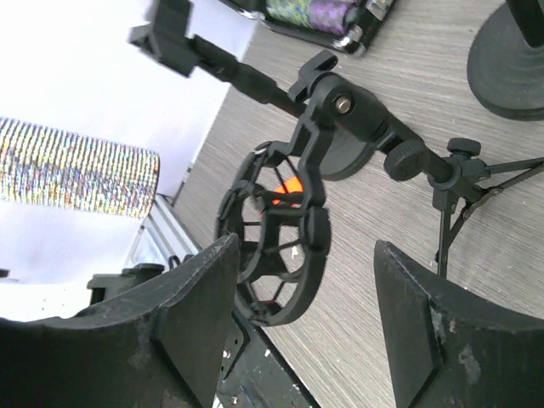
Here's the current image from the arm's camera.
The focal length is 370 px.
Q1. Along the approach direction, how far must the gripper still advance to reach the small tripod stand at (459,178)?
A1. 7.7 cm.

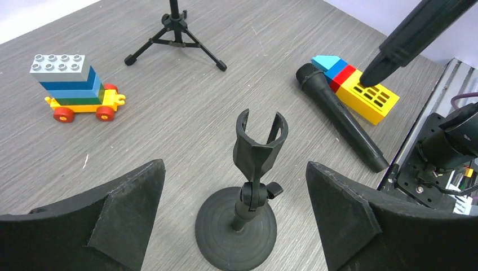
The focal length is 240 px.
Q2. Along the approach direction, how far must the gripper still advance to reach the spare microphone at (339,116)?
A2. 22.1 cm.

